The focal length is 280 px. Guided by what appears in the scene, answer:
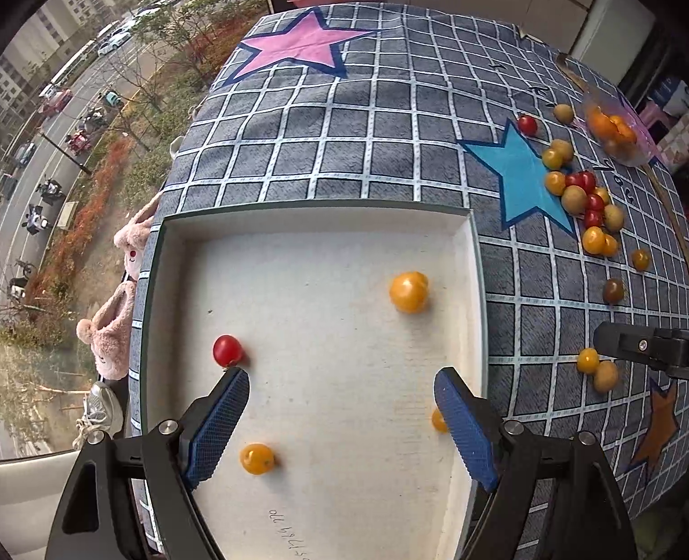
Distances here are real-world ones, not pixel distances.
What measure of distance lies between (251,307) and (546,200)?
263 mm

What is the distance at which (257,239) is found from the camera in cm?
19.6

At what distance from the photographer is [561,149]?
19.2cm

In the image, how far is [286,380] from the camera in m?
0.17

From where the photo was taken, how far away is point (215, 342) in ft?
0.53

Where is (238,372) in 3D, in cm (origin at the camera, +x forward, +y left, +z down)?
(10.1, 4.2, 3.6)

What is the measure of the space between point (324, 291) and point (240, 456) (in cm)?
12.2

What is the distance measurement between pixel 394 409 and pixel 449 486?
0.07 meters

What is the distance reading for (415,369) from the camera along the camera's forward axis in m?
0.17

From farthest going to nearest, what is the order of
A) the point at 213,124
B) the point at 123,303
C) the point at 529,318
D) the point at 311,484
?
1. the point at 123,303
2. the point at 213,124
3. the point at 529,318
4. the point at 311,484

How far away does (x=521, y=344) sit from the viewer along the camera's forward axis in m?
0.17

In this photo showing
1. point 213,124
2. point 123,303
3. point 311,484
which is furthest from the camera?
point 123,303

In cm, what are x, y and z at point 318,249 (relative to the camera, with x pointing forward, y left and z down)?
(19.2, 1.8, -2.1)

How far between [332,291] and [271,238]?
0.06m

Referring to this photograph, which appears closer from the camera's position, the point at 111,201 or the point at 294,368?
the point at 294,368

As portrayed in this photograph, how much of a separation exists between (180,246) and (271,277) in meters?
0.08

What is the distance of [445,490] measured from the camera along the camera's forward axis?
0.14 metres

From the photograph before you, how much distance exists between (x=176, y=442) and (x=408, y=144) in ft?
0.81

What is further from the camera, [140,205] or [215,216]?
[140,205]

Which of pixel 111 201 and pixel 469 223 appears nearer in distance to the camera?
pixel 469 223

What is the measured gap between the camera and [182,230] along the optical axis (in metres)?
0.18

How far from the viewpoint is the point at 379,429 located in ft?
0.52

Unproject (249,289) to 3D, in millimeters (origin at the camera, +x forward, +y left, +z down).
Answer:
(186, 66, 6)
